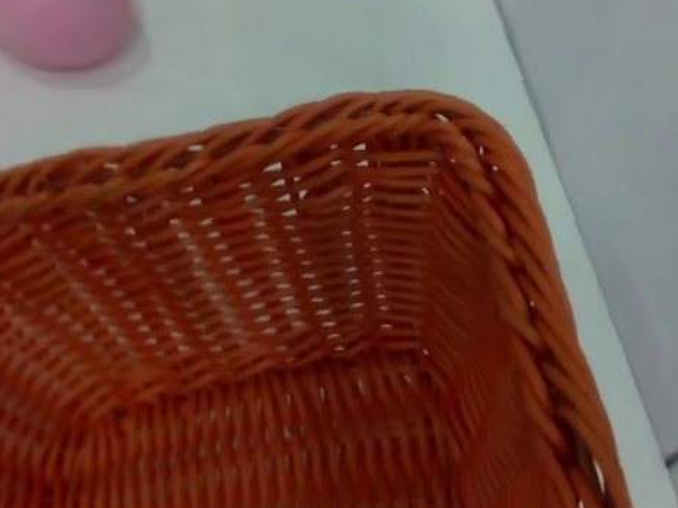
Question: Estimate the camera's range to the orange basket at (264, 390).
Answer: 36.2 centimeters.

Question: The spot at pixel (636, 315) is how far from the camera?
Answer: 40.3 centimeters.

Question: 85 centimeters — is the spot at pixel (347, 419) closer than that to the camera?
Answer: Yep.

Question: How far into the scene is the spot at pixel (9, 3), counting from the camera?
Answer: 37.9 centimeters.

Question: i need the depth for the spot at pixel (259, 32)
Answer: 45.8 centimeters.

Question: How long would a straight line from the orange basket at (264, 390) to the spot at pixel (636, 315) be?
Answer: 17.5 centimeters.

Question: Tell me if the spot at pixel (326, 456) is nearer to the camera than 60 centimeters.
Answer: Yep.

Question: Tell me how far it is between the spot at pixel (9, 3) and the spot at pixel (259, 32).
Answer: 12.6 centimeters.

